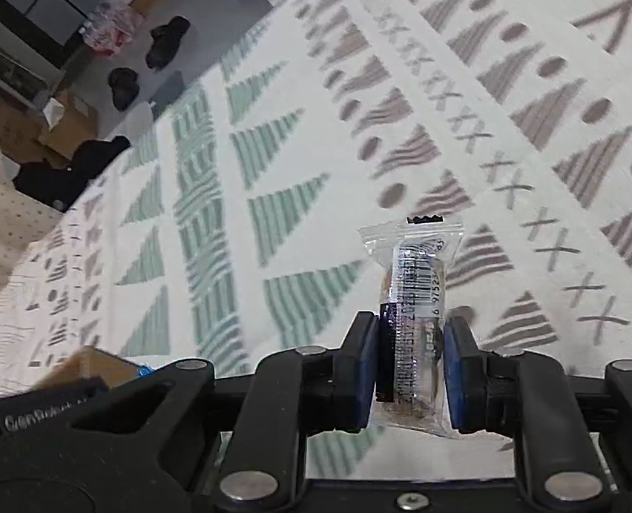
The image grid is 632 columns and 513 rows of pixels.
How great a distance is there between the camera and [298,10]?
0.51 m

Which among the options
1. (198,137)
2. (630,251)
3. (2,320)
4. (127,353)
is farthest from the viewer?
(2,320)

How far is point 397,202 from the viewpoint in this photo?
1.065 feet

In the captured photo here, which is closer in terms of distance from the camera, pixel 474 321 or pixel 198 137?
pixel 474 321

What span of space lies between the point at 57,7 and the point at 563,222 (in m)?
3.45

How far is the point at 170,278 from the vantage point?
18.34 inches

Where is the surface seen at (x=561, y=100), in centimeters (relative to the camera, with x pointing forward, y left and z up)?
(27.2, -13.3, 8.5)

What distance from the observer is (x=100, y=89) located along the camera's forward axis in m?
2.31

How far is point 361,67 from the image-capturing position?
15.84 inches

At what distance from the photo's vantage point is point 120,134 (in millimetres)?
1896

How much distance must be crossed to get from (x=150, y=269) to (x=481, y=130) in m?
0.32

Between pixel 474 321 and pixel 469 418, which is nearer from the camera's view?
pixel 469 418

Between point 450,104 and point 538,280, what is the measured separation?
0.14 meters

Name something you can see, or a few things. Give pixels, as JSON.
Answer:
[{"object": "clear-wrapped snack bar", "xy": [412, 298]}]

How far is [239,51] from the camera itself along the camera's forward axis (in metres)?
0.55

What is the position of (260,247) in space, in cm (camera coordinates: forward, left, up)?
(39.3, 3.9, 0.6)

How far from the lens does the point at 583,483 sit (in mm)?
55

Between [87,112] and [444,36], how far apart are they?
2.10 m
